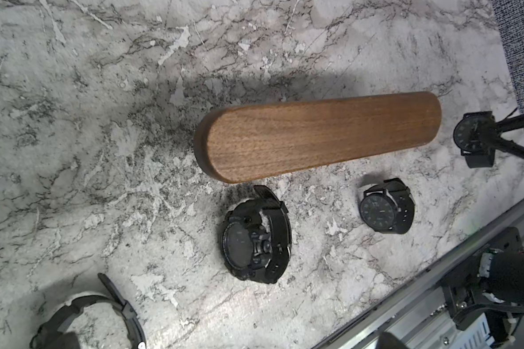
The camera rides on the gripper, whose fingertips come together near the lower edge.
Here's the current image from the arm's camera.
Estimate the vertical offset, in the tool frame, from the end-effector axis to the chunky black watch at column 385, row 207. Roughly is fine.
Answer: The up/down offset of the chunky black watch at column 385, row 207 from the tool axis, in the end effector's frame, is 83 mm down.
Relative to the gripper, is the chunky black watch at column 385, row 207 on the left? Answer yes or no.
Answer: No.
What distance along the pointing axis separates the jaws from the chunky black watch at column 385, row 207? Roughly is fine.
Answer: For the fingertips to be even with the chunky black watch at column 385, row 207, the arm must advance 210 mm.
